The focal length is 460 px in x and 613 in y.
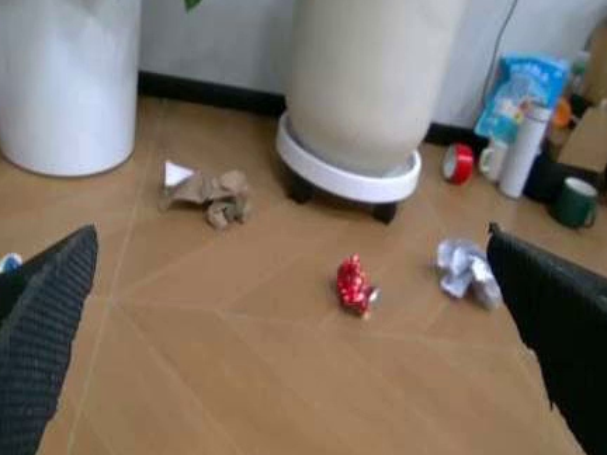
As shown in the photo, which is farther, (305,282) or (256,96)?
(256,96)

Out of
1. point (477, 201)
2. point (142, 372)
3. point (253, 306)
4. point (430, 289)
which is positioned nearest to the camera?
point (142, 372)

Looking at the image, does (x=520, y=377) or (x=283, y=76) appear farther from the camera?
(x=283, y=76)

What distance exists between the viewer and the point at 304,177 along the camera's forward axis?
1.20 meters

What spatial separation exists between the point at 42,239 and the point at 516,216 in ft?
4.20

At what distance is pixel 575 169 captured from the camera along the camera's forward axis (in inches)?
58.16

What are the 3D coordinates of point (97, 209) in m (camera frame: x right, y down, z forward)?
(-0.467, -0.030, 0.964)

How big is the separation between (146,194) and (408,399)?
67.4 centimetres

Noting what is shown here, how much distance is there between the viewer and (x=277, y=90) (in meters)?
1.54

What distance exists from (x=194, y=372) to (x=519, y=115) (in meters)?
1.24

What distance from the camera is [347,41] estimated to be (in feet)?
3.30

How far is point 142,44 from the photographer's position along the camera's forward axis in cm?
142.6

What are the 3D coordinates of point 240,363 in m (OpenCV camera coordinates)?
(-0.109, 0.174, 0.763)

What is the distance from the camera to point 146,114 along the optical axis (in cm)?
135.8

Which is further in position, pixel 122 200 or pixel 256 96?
pixel 256 96

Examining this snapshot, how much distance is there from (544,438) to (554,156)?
2.843ft

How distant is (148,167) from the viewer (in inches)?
45.03

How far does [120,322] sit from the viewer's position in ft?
2.48

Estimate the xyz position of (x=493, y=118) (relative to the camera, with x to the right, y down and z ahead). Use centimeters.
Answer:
(60.2, -26.2, 153.5)

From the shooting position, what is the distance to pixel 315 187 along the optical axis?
1.26 meters

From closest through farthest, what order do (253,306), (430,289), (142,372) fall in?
(142,372), (253,306), (430,289)

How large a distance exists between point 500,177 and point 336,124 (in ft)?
2.33

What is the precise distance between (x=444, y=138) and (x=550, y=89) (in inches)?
13.01
